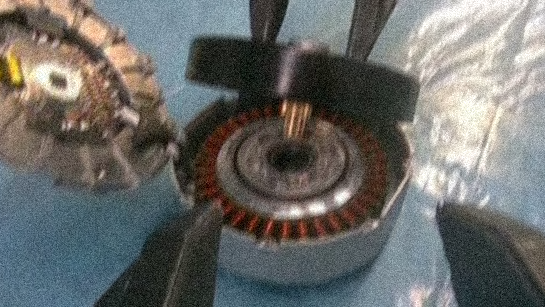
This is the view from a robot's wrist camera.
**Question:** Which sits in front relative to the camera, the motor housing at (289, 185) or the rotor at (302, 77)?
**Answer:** the rotor

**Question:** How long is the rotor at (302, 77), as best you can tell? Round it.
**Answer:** about 3 in

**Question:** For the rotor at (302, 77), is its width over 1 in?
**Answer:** no

